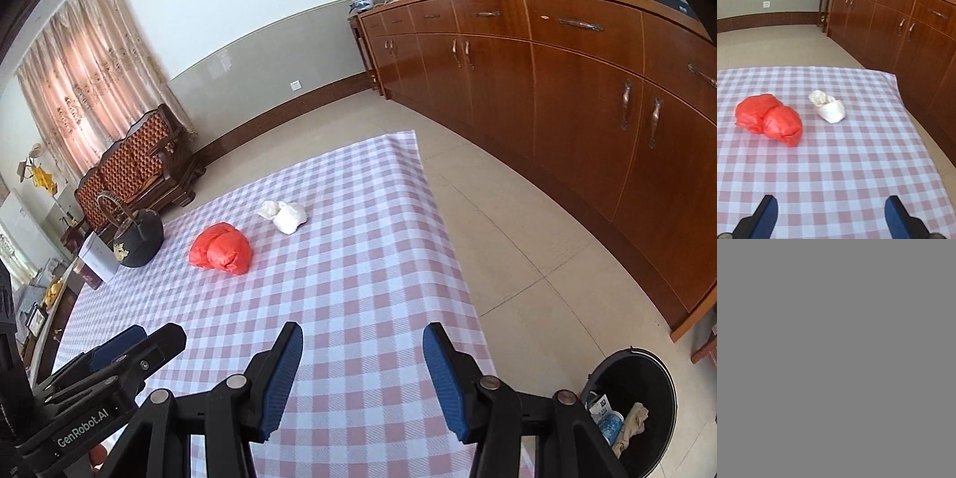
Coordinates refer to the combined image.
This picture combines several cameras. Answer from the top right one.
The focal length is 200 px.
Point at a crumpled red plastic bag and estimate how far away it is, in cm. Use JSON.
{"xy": [770, 118], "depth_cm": 25.3}
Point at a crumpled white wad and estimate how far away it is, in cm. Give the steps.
Pixel: (830, 108)
Opposite edges: (809, 98), (844, 116)
Size in pixels = √((844 − 809)² + (116 − 98)²) = 39 px
True size ≈ 6.5 cm
Distance from the camera = focal length × true size / size in pixels = 200 × 6.5 / 39 = 33.3 cm
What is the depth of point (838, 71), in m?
0.454
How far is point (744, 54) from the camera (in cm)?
148.8
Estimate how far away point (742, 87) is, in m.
0.373
